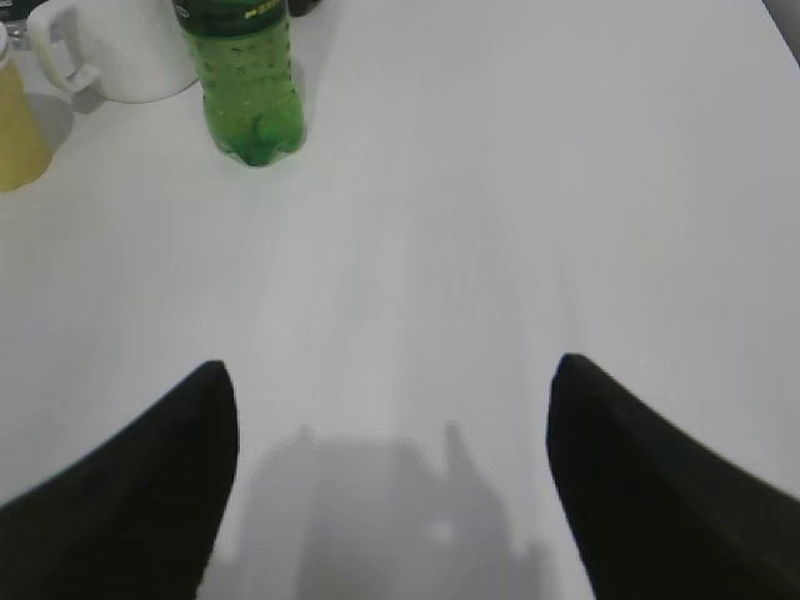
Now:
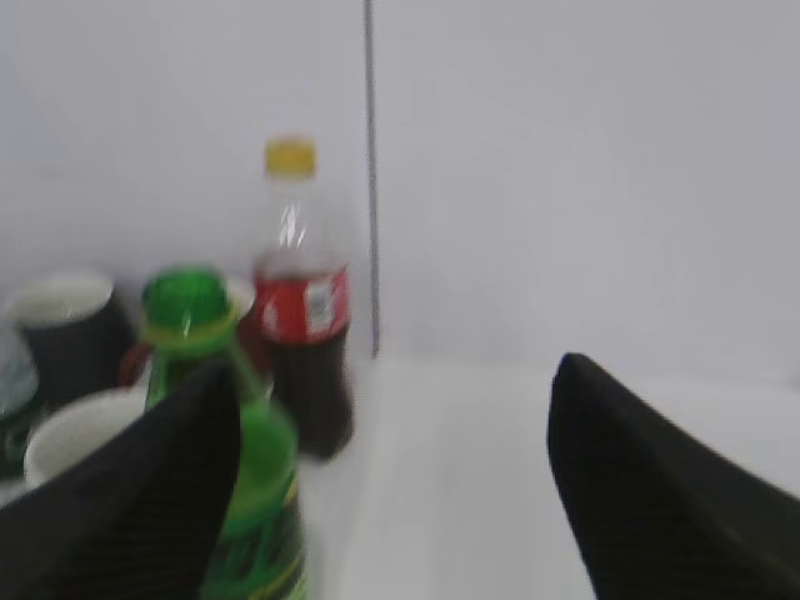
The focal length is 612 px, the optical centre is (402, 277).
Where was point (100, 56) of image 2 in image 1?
out of view
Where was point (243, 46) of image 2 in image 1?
out of view
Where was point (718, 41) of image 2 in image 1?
out of view
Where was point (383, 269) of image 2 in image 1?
out of view
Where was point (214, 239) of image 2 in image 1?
out of view
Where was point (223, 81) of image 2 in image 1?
out of view
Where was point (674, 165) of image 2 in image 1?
out of view
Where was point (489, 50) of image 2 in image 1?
out of view
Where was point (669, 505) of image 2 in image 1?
on the gripper
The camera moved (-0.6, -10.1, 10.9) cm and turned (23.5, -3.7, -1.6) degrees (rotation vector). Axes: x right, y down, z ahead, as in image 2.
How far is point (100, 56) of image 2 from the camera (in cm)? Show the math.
Match in image 1: out of view, so can't triangulate
Depth by eye ≈ 51.4 cm
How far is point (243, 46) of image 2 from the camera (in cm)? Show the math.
Match in image 1: out of view, so can't triangulate
Depth by eye ≈ 49.1 cm
